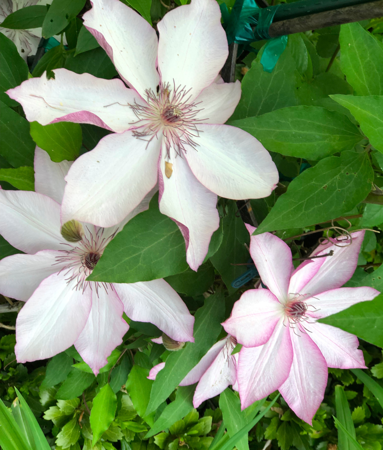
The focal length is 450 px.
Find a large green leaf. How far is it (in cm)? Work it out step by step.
Pixel: (302, 132)
Endpoints: (229, 123), (362, 136)
Size in the image = √((362 - 229)² + (136 - 123)²) = 134 px
Real size ≈ 8.4 cm
Depth = focal length × real size / size in the image = 450 × 8.4 / 134 = 28.2 cm
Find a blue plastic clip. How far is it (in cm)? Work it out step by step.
Pixel: (246, 275)
Endpoints: (234, 287), (255, 266)
Size in the image = √((255 - 234)² + (287 - 266)²) = 30 px
Real size ≈ 2.2 cm
Depth = focal length × real size / size in the image = 450 × 2.2 / 30 = 33.0 cm
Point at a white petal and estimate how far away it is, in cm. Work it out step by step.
Pixel: (77, 100)
Endpoints: (6, 91), (141, 102)
Size in the image = √((141 - 6)² + (102 - 91)²) = 135 px
Real size ≈ 7.5 cm
Depth = focal length × real size / size in the image = 450 × 7.5 / 135 = 25.0 cm
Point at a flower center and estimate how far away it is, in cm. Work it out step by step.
Pixel: (168, 118)
Endpoints: (134, 103), (198, 132)
Size in the image = √((198 - 134)² + (132 - 103)²) = 70 px
Real size ≈ 4.4 cm
Depth = focal length × real size / size in the image = 450 × 4.4 / 70 = 28.3 cm
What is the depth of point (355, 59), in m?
0.298
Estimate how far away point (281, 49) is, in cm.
30.0
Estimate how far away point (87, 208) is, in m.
0.255
